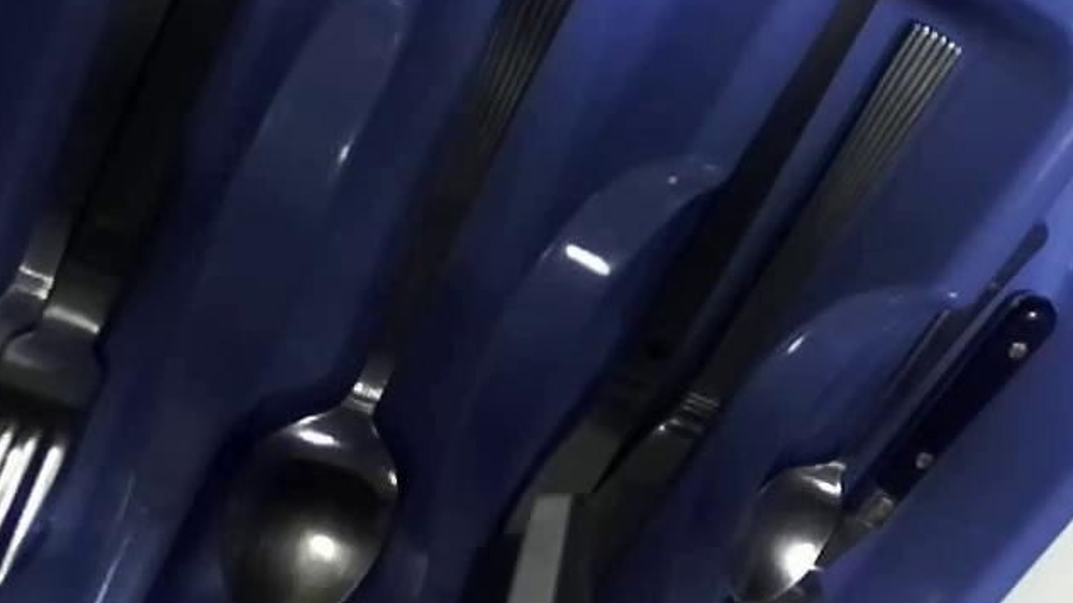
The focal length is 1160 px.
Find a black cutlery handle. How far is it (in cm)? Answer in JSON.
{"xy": [1021, 327], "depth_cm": 31.3}
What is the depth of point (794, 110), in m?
0.262
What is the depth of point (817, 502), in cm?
32.8
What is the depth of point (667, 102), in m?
0.253
